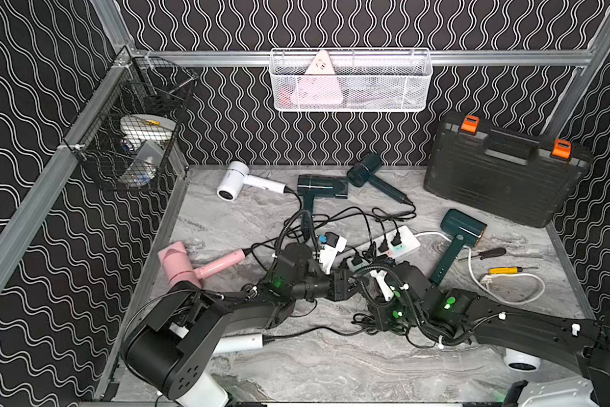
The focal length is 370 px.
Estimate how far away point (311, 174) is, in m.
1.220
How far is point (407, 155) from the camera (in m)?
1.243
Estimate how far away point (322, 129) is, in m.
1.164
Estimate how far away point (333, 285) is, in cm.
77.2
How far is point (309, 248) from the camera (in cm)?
74.4
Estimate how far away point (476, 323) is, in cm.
56.6
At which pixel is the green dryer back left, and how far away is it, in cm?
(310, 186), 110.3 cm
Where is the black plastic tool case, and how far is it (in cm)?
(527, 179), 94.7 cm
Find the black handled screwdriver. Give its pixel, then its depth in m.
(499, 251), 1.021 m
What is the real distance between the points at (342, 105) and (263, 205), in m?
0.403
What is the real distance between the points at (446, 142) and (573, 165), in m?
0.297
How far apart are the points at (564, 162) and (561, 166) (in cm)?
1.3
